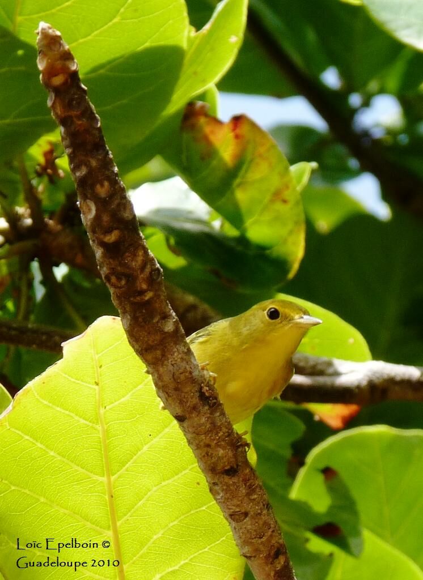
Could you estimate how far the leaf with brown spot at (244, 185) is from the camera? 58.5cm
